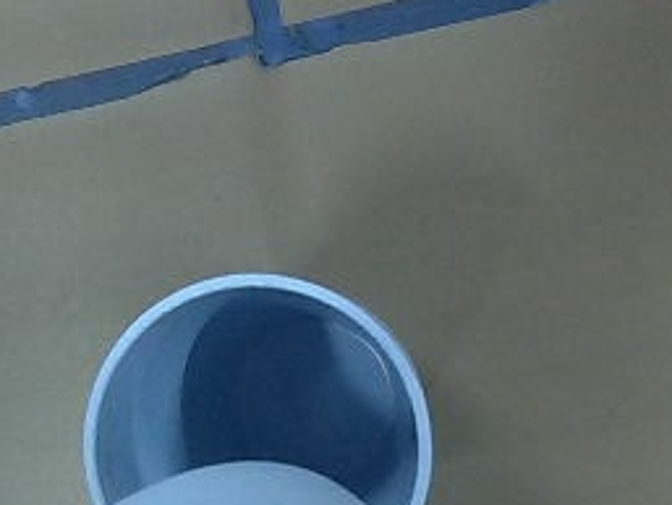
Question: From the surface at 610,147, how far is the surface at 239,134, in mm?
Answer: 105

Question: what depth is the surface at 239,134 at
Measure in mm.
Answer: 355

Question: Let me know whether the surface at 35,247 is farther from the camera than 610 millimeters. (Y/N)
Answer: N

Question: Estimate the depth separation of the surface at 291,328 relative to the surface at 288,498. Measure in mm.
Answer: 160

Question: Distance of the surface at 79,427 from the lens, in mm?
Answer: 362

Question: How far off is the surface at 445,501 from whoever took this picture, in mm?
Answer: 346

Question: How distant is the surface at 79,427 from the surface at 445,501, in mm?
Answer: 112

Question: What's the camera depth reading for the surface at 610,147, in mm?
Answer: 340

